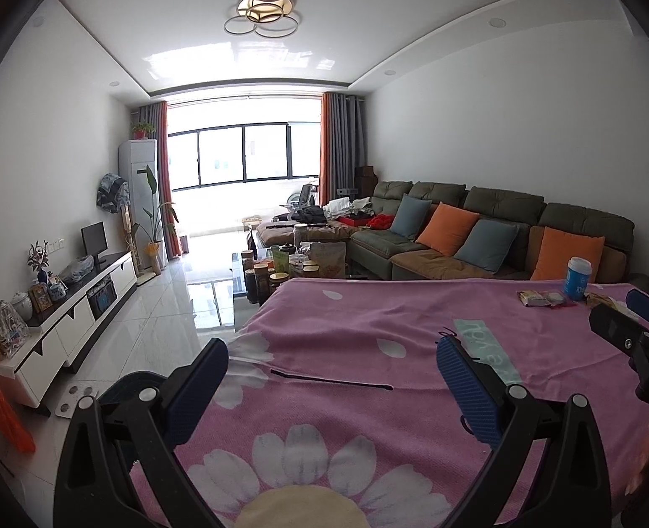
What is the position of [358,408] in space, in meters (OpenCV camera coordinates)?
(0.025, 0.108, 0.171)

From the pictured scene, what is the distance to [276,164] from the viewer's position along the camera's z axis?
144.14 inches

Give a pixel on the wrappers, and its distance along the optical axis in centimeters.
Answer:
(538,298), 28.0 centimeters

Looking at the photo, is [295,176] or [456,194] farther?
[295,176]

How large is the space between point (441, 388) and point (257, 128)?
4011 mm

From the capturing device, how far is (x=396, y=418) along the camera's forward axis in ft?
0.515

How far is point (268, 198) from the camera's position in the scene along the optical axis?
385.5 centimetres

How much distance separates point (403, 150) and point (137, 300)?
10.618 ft

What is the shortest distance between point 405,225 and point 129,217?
9.787 ft

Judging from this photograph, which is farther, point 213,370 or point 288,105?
point 288,105

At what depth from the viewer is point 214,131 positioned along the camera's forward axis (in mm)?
3237

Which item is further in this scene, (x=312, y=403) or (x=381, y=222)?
(x=381, y=222)

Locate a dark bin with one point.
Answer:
(127,387)

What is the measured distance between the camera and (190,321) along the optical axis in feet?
5.513

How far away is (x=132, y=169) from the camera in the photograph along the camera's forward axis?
7.539 feet

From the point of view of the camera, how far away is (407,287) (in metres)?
0.368

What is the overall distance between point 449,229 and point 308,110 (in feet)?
9.888

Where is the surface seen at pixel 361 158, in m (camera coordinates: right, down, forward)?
(0.531, -1.557, 3.565)

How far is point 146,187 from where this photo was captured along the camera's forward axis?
249.4 centimetres
